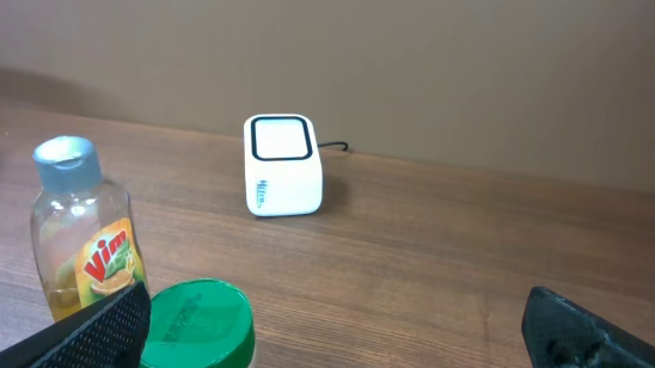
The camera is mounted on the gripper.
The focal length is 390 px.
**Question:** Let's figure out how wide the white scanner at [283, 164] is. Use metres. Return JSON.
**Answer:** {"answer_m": 0.087}

